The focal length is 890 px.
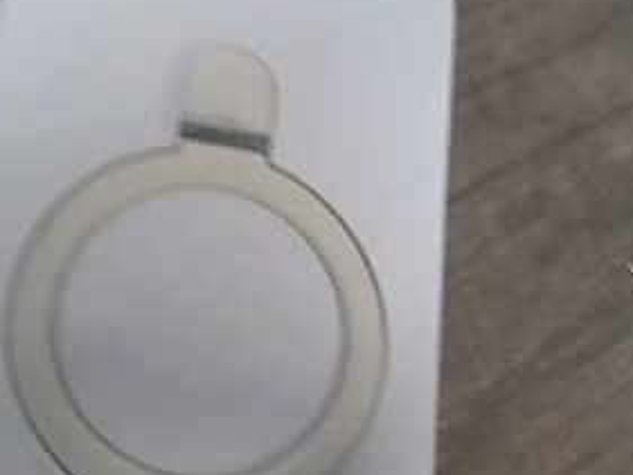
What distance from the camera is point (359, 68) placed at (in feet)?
0.488

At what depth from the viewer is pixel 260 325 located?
131 millimetres

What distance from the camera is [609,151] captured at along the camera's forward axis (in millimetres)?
174

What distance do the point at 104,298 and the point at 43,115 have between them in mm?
29

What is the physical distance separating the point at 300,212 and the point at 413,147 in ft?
0.076

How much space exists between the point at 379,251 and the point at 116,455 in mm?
52

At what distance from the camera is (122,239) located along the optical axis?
128 millimetres

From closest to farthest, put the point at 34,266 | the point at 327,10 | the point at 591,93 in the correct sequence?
1. the point at 34,266
2. the point at 327,10
3. the point at 591,93

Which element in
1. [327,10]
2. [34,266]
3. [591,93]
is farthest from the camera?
[591,93]

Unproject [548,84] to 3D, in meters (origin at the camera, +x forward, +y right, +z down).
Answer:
(0.174, 0.042, -0.028)

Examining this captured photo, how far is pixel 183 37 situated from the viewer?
0.140 metres

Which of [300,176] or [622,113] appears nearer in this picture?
[300,176]

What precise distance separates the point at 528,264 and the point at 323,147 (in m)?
0.045

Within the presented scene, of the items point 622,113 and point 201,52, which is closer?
point 201,52

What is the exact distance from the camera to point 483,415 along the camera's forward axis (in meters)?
0.152

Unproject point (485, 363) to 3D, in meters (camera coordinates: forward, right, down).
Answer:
(0.155, 0.028, 0.022)

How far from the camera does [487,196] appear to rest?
16.3cm

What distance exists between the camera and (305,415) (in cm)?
12.9

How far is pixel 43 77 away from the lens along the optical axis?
0.132 metres

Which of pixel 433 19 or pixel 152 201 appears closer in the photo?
pixel 152 201

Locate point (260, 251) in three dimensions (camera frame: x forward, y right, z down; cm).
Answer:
(13.4, -0.9, 0.2)

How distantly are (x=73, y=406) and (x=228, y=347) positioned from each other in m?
0.024
